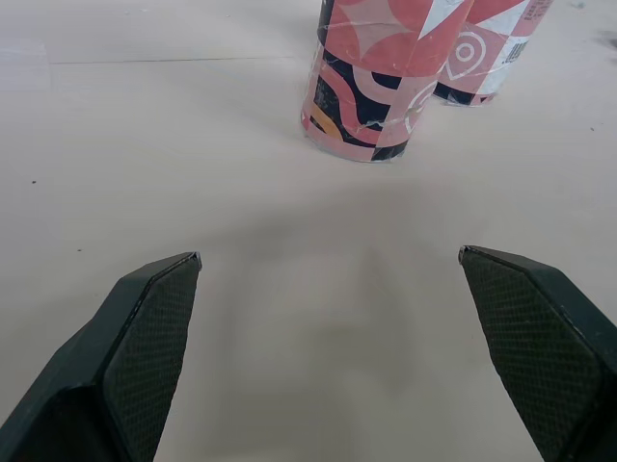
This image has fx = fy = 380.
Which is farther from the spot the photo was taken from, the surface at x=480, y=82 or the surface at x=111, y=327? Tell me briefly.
the surface at x=480, y=82
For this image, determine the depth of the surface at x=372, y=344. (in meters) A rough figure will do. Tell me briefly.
Looks like 0.12m.
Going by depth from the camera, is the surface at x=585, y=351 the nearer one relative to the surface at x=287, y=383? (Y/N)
Y
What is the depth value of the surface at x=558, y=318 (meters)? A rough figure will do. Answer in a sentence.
The camera is 0.07m from the surface at x=558, y=318.
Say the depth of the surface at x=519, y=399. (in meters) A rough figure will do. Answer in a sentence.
It's roughly 0.08m from the lens.
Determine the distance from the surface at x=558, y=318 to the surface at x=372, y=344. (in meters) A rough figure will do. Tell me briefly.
About 0.07m apart.
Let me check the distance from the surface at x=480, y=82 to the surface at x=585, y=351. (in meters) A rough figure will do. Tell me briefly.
approx 0.24m
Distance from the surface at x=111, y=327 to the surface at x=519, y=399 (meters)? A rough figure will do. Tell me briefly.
Roughly 0.08m in a straight line.
